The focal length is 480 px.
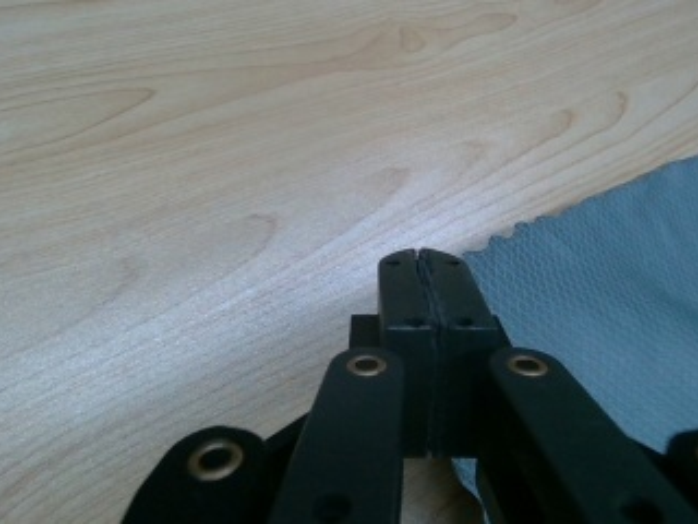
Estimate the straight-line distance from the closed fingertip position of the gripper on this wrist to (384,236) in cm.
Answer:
4.6

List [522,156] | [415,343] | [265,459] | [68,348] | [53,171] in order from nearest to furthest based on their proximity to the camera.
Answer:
[265,459], [415,343], [68,348], [53,171], [522,156]

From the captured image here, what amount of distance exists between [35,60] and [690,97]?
0.270 m

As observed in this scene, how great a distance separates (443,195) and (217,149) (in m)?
0.080

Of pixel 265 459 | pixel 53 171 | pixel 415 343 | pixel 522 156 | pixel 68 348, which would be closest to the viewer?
pixel 265 459

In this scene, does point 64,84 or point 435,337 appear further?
point 64,84

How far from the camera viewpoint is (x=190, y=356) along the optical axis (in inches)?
5.18

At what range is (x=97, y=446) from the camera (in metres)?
0.119

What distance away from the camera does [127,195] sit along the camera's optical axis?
0.150 meters

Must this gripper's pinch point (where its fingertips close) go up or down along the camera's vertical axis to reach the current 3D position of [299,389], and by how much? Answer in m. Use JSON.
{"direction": "down", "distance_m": 0.028}

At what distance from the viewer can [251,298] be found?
0.463 ft

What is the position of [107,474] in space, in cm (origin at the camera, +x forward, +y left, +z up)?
(11.7, 5.8, -5.2)

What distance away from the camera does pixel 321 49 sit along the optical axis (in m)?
0.189

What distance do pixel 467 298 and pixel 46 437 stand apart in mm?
107

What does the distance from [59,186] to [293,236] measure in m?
0.072

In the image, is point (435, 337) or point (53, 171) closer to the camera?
point (435, 337)

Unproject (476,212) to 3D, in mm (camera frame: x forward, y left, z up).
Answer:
(166, -45, 17)

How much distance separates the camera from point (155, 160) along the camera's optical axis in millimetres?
156

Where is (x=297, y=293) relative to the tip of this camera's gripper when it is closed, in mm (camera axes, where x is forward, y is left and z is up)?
(31, 30, -2)

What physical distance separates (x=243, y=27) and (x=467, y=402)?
6.69 inches

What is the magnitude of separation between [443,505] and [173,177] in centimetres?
12.5

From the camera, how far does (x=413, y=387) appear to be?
0.270 ft

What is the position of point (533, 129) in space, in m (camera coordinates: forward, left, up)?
(0.187, -0.075, 0.053)

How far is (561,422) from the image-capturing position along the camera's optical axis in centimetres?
6.0

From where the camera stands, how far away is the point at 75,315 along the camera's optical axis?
0.132 m

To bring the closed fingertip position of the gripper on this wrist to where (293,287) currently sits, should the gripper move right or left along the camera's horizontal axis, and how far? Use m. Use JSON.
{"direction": "left", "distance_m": 0.032}

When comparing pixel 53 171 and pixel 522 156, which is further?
pixel 522 156
